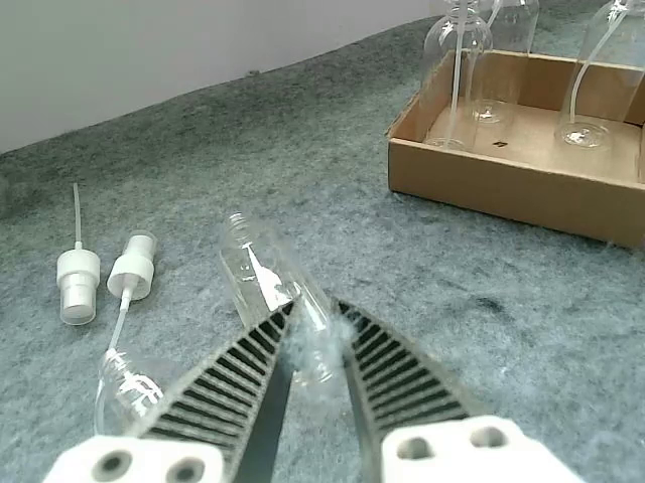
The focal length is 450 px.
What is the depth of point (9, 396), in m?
0.225
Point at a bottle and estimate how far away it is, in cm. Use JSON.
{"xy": [460, 37], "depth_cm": 27.4}
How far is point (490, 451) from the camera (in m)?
0.074
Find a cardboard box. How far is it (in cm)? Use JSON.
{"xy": [518, 181], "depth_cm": 26.5}
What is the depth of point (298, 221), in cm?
30.1
